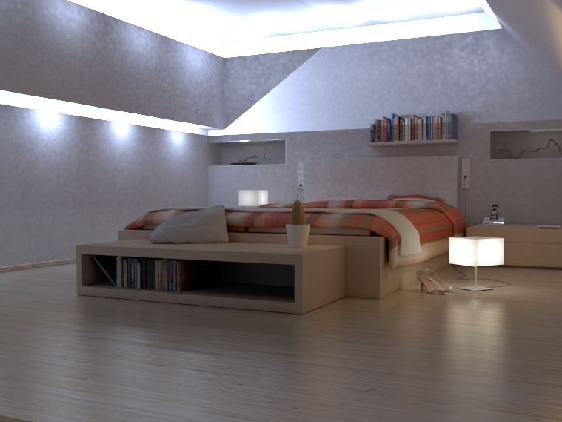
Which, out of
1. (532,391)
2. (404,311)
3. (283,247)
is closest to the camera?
(532,391)

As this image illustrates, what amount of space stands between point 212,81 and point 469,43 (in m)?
2.82

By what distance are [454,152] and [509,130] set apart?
22.4 inches

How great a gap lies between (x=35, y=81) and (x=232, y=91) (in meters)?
2.90

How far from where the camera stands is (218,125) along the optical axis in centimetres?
761

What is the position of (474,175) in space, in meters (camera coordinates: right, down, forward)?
(1.92, -0.35, 6.51)

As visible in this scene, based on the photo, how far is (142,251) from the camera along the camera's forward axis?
3748 millimetres

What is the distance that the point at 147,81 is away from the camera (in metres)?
6.40

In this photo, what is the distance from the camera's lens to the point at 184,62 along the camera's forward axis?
696 cm

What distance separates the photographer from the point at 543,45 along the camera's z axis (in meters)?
4.87

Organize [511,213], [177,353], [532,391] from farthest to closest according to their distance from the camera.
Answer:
[511,213] > [177,353] > [532,391]

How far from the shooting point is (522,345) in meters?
2.64

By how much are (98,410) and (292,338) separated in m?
1.09

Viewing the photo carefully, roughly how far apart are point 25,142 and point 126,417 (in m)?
4.06

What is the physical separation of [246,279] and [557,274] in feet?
8.29

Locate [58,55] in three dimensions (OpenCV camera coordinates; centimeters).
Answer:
(-181, -125, 534)

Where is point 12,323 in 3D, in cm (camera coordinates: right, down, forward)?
(-127, 53, 309)

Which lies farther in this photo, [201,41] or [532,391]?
[201,41]

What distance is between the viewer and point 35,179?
5.43m

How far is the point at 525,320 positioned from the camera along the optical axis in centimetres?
318

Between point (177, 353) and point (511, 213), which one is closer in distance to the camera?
point (177, 353)

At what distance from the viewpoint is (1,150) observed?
5112 millimetres
